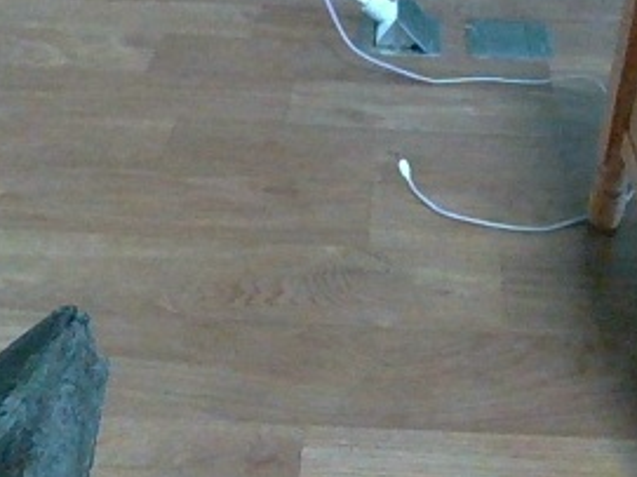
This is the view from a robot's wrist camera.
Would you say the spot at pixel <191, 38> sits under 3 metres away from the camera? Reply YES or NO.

YES

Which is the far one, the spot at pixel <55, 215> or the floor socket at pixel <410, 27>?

the floor socket at pixel <410, 27>

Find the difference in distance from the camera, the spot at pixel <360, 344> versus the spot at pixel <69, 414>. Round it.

0.76 metres

